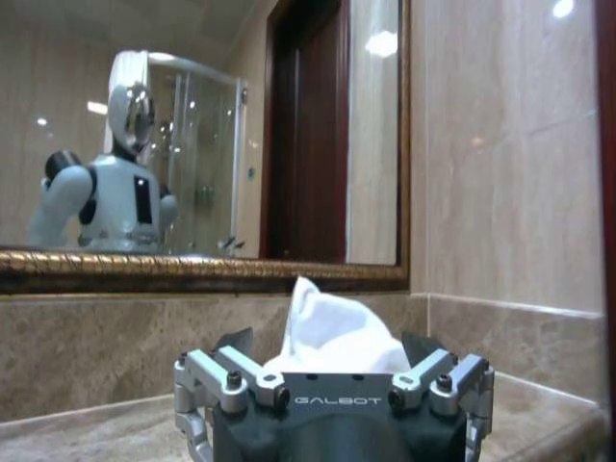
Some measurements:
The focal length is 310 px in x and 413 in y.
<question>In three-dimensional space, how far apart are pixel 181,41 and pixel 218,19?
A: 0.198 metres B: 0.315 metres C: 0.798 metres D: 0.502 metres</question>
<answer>B</answer>
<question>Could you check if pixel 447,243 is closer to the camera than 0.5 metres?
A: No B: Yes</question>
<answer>A</answer>
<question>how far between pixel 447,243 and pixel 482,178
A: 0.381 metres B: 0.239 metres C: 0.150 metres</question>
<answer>C</answer>
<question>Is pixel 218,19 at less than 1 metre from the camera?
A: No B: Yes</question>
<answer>A</answer>
